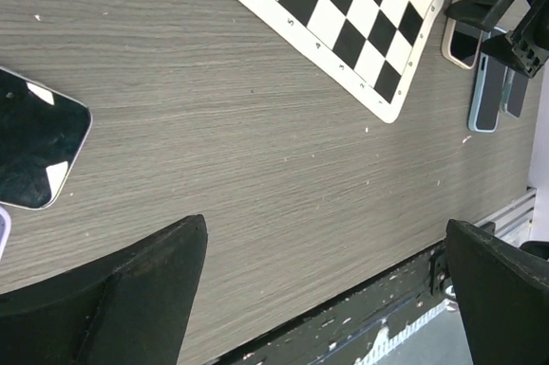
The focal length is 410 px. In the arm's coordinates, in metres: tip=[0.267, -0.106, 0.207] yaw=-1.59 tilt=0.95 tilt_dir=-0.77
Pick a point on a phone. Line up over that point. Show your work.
Phone: pixel (8, 127)
Where the gripper would land: (133, 152)
Gap right in the image ≈ -0.068 m
Gap up in the image ≈ 0.024 m
Image right, in the arm's axes = (cos(yaw), sin(yaw)) = (cos(-1.59), sin(-1.59)) = (-0.019, -1.000)
Image up, in the arm's axes = (-sin(yaw), cos(yaw)) = (1.000, -0.019)
Move = gap right × image right + gap up × image up = -0.068 × (-0.019, -1.000) + 0.024 × (1.000, -0.019) = (0.025, 0.068) m
New position = tip + move = (0.267, -0.106) + (0.025, 0.068) = (0.292, -0.038) m
Distance to move = √(0.025² + 0.068²) = 0.072 m
Lined up already (within 0.02 m)? 0.072 ≥ 0.02, so no
